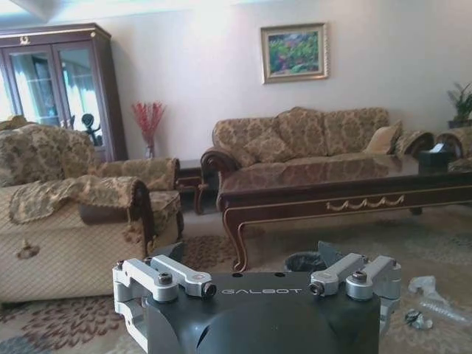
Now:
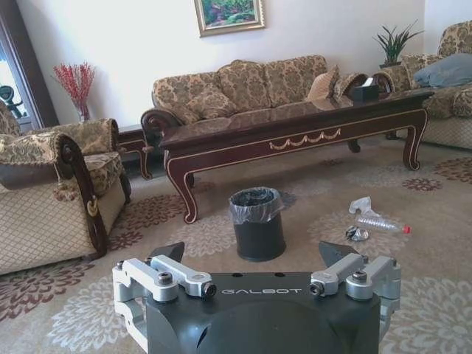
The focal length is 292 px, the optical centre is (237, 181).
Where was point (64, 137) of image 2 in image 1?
[138, 182]
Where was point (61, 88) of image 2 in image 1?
[134, 121]
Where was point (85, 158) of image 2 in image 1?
[150, 196]
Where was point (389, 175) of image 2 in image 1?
[457, 249]
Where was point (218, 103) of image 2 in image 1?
[275, 148]
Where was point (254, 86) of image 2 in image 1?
[312, 134]
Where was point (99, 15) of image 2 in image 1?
[176, 61]
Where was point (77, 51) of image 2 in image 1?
[154, 87]
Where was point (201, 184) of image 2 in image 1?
[251, 228]
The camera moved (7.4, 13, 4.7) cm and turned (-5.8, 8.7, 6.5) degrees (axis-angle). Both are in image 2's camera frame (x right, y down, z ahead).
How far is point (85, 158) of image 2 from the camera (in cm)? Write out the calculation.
In image 1: (150, 196)
Lens distortion: small
Without the rotation = (150, 196) rotated by (5.8, -8.7, -6.5) degrees = (100, 179)
Shift in y = 179 - 158 = 21 px
Pixels from centre = 179 - 181 = -2 px
Depth = (focal length * move down - pixels from centre * move ahead) / shift = (292 * 13 - (-2) * 4.7) / 21 = (3796 - (-9.4)) / 21 = 3805.4 / 21 = 181.2 cm
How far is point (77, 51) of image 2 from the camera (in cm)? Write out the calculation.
In image 1: (154, 87)
Lens distortion: small
Without the rotation = (154, 87) rotated by (5.8, -8.7, -6.5) degrees = (86, 60)
Shift in x = 86 - 77 = 9 px, too small to triangulate
Depth ~ 316.3 cm
